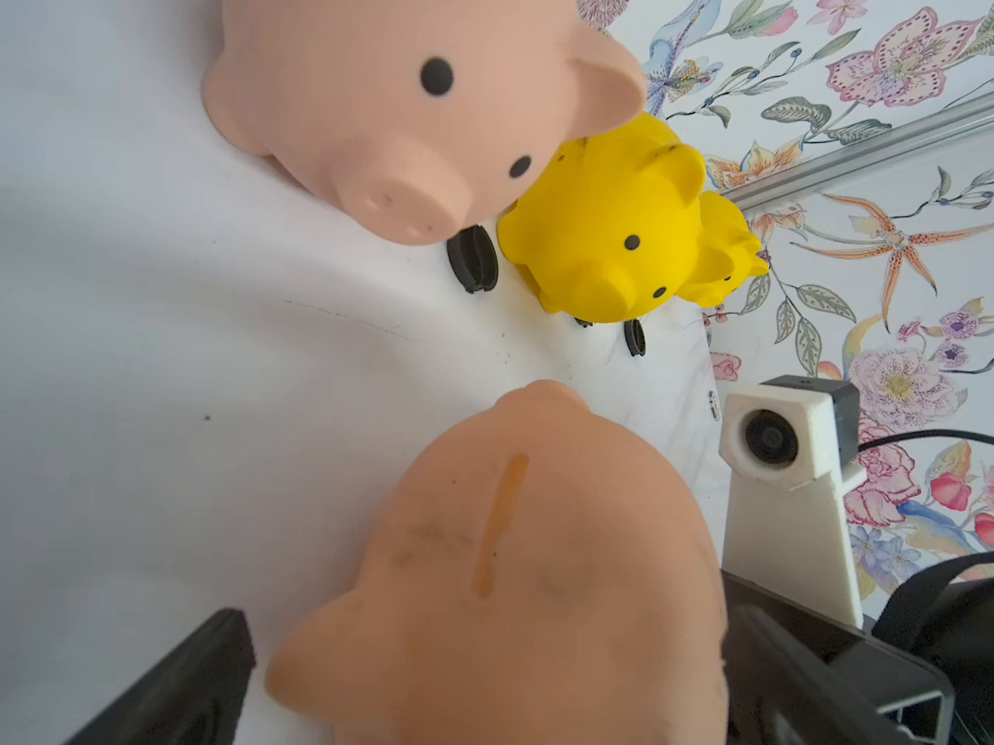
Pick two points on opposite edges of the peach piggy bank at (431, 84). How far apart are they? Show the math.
Real span ≈ 12.3 cm
Endpoints: (204, 84), (644, 84)
Apparent span = 644 - 204 = 440 px
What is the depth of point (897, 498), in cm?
67.3
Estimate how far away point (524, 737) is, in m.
0.089
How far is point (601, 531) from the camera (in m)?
0.103
